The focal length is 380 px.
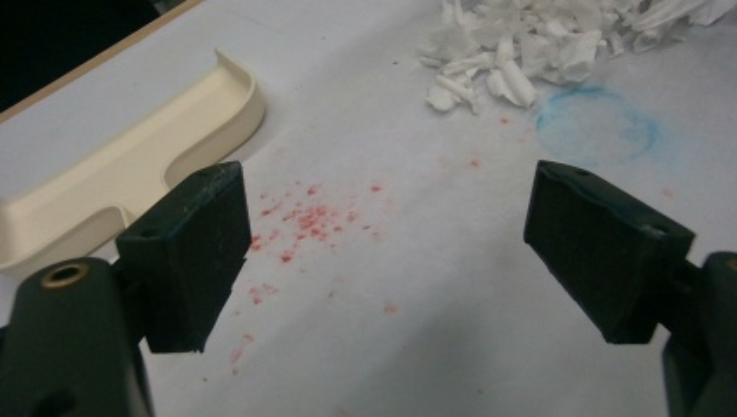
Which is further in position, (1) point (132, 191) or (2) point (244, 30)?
(2) point (244, 30)

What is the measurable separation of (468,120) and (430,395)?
12.4 centimetres

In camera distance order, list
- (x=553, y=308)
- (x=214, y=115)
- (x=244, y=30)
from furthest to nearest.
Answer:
(x=244, y=30) → (x=214, y=115) → (x=553, y=308)

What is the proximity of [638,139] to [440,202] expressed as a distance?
84mm

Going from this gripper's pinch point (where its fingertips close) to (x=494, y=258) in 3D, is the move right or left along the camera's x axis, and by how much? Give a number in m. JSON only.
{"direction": "right", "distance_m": 0.042}

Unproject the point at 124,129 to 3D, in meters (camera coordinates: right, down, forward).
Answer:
(-0.174, -0.057, 0.267)

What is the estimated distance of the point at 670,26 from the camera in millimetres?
183

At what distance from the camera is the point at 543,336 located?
4.71 inches

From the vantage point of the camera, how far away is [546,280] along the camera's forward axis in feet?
0.425

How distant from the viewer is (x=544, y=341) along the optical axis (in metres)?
0.119

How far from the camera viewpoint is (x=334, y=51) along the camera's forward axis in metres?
0.255

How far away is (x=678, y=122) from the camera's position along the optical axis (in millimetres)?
152

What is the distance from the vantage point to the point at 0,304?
18.7 cm

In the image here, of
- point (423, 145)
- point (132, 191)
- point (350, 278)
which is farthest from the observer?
point (132, 191)

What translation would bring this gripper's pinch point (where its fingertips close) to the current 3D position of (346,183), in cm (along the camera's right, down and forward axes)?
(-1.5, -0.8, 7.3)

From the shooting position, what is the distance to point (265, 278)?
0.161 metres

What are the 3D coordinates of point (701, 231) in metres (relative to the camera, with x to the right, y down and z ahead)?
(0.112, 0.008, 0.125)

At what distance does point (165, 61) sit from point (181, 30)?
54 mm

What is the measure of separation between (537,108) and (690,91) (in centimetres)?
6.0

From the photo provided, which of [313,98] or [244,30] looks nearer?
[313,98]

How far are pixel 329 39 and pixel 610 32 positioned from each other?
0.172 meters

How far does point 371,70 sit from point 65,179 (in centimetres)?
21.2

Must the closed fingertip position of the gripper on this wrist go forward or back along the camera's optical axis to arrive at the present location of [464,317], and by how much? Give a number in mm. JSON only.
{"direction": "forward", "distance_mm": 22}

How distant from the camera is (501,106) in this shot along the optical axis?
18.3 cm

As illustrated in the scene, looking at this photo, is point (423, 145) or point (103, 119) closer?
point (423, 145)

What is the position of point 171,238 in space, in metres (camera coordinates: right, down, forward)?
(-0.037, 0.006, 0.070)

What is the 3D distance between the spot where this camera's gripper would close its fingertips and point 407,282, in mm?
49
